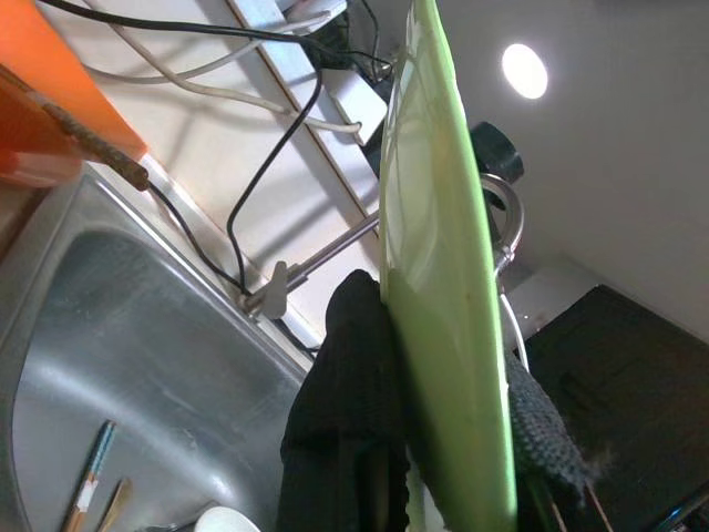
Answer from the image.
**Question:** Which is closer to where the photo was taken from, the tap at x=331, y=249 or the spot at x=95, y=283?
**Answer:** The spot at x=95, y=283.

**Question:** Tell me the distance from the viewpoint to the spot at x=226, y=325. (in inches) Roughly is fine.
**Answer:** 20 in.

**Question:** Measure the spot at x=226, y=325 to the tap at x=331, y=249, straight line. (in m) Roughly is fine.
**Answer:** 0.16 m.

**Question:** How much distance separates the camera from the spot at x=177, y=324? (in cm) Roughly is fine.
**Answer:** 48 cm.

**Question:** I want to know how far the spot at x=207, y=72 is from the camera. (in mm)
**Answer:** 474 mm.

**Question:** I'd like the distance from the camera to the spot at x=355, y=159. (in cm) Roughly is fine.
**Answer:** 56 cm.

